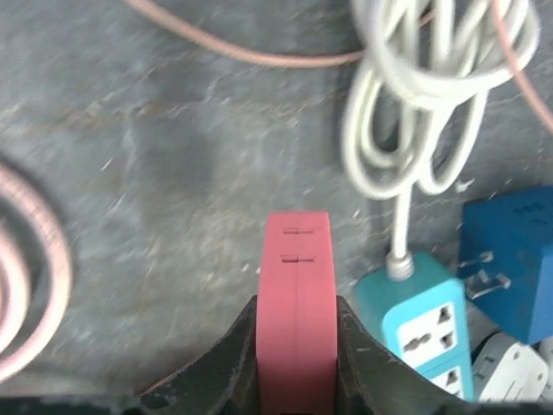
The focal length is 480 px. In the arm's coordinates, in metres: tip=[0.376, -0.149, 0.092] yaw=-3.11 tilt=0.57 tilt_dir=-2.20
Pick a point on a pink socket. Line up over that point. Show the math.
Pink socket: pixel (295, 345)
Going straight down, the gripper lands at: (233, 214)
Error right in the image ~ -0.016 m (measured parallel to the ground, though from here the point appears right of the landing spot)
Error up in the image ~ 0.020 m (measured parallel to the ground, though from here the point appears below the landing spot)
Image right, in the arm's axes = (cos(yaw), sin(yaw)) = (cos(-3.11), sin(-3.11)) = (-1.000, -0.032)
Image up, in the arm's axes = (-sin(yaw), cos(yaw)) = (0.032, -1.000)
Move = error right * image right + error up * image up = -0.016 * (-1.000, -0.032) + 0.020 * (0.032, -1.000) = (0.017, -0.019) m
New position = tip + move = (0.376, -0.149) + (0.017, -0.019) = (0.393, -0.168) m
Distance to move = sqrt(0.017**2 + (-0.019)**2) = 0.025 m
Already lined up (within 0.02 m)? 0.025 >= 0.02, so no
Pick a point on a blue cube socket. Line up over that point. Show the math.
Blue cube socket: pixel (551, 241)
Going straight down, the gripper lands at: (233, 214)
Error right in the image ~ 0.137 m
Error up in the image ~ -0.015 m
Image right, in the arm's axes = (cos(yaw), sin(yaw)) = (cos(-3.11), sin(-3.11)) = (-1.000, -0.032)
Image up, in the arm's axes = (-sin(yaw), cos(yaw)) = (0.032, -1.000)
Move = error right * image right + error up * image up = 0.137 * (-1.000, -0.032) + (-0.015) * (0.032, -1.000) = (-0.137, 0.011) m
New position = tip + move = (0.376, -0.149) + (-0.137, 0.011) = (0.239, -0.138) m
Distance to move = sqrt((-0.137)**2 + 0.011**2) = 0.137 m
Already lined up (within 0.02 m)? 0.137 >= 0.02, so no
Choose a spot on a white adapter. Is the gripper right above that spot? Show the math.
White adapter: pixel (511, 369)
Going straight down, the gripper lands at: (233, 214)
Error right in the image ~ 0.173 m
Error up in the image ~ -0.131 m
Image right, in the arm's axes = (cos(yaw), sin(yaw)) = (cos(-3.11), sin(-3.11)) = (-1.000, -0.032)
Image up, in the arm's axes = (-sin(yaw), cos(yaw)) = (0.032, -1.000)
Move = error right * image right + error up * image up = 0.173 * (-1.000, -0.032) + (-0.131) * (0.032, -1.000) = (-0.177, 0.125) m
New position = tip + move = (0.376, -0.149) + (-0.177, 0.125) = (0.199, -0.024) m
Distance to move = sqrt((-0.177)**2 + 0.125**2) = 0.217 m
Lined up (within 0.02 m)? 0.217 >= 0.02, so no
